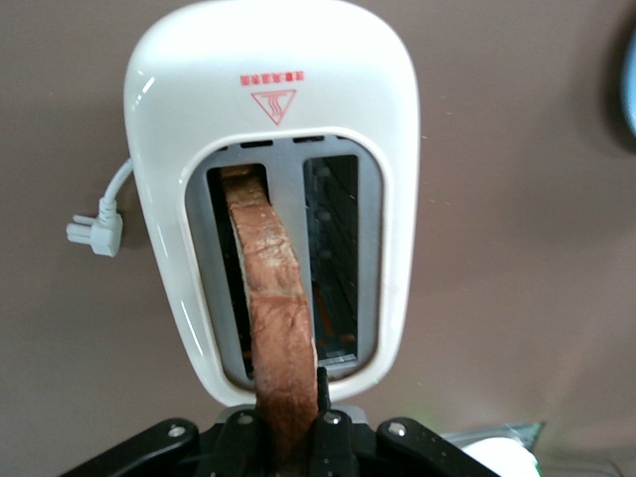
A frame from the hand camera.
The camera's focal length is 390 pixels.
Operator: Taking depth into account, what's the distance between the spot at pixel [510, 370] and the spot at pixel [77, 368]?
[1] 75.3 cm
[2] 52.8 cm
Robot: 2
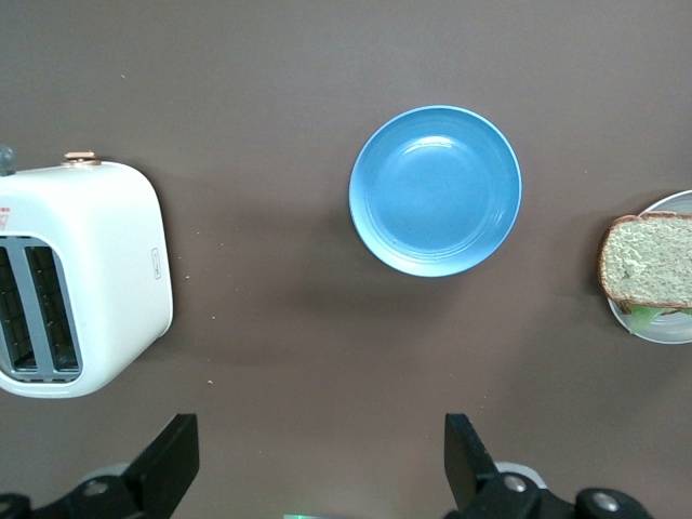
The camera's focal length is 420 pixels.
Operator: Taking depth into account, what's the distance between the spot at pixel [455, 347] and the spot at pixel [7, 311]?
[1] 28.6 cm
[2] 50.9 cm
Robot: 2
